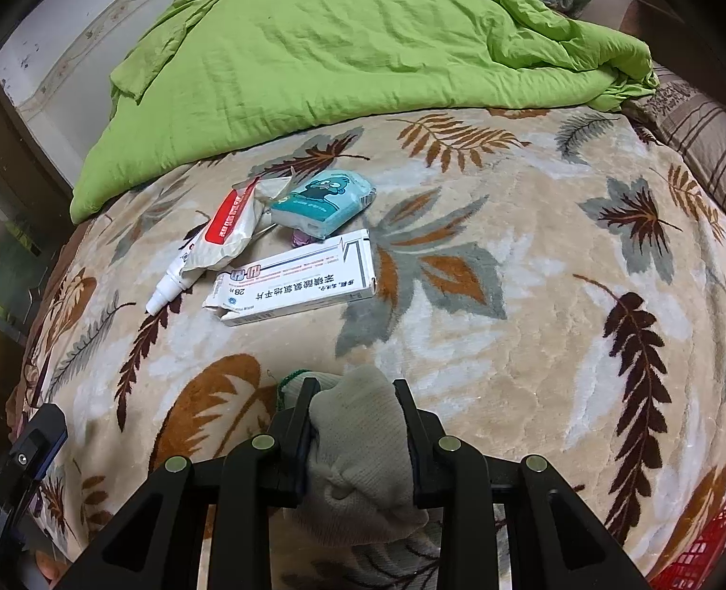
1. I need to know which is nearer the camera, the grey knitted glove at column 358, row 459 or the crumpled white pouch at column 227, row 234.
It's the grey knitted glove.
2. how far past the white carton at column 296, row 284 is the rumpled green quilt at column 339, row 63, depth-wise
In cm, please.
It's 15.8 centimeters deeper.
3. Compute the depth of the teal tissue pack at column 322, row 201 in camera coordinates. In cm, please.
The camera is 19.9 centimeters from the teal tissue pack at column 322, row 201.
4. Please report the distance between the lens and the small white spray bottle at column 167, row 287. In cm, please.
Looks like 21.9 centimeters.
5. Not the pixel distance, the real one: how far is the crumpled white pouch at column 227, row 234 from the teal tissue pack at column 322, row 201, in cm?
It comes to 8.0 centimeters.
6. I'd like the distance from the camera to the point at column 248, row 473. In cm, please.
The point at column 248, row 473 sits about 5.9 centimeters away.
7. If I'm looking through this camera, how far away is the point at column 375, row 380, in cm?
Its depth is about 10.1 centimeters.
